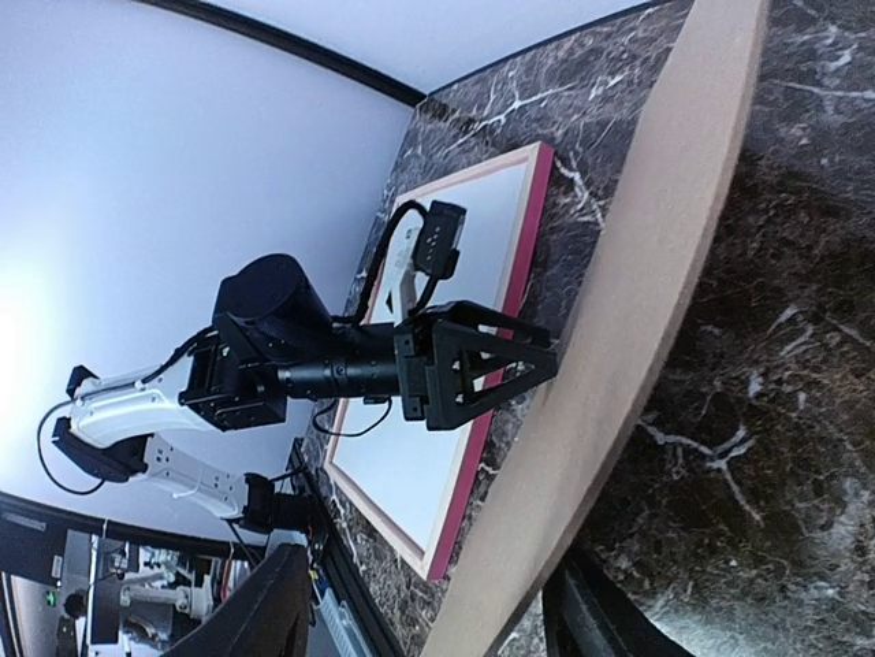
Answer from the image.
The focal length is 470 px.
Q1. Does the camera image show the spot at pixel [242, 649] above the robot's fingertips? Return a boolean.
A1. false

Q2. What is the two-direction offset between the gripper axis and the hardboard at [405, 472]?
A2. 24 mm to the left, 274 mm down

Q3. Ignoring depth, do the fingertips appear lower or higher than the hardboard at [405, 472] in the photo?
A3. lower

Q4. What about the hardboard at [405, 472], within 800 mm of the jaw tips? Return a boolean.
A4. true

